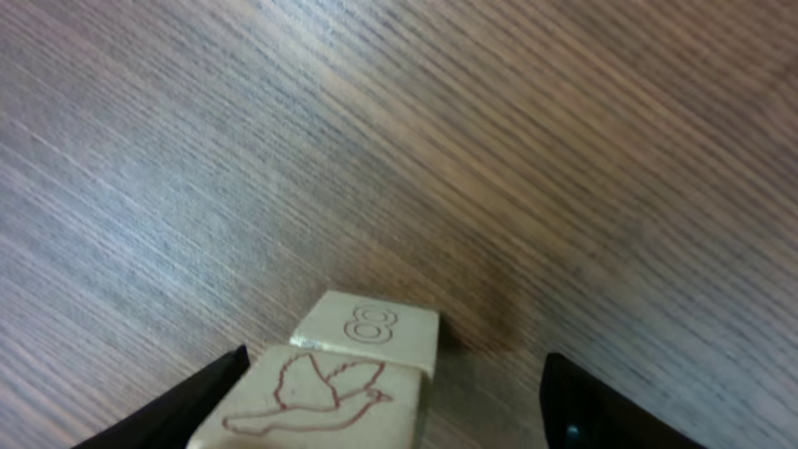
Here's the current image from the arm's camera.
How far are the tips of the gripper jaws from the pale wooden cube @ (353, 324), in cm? Right now, the pale wooden cube @ (353, 324) is 1.5 cm from the gripper tips.
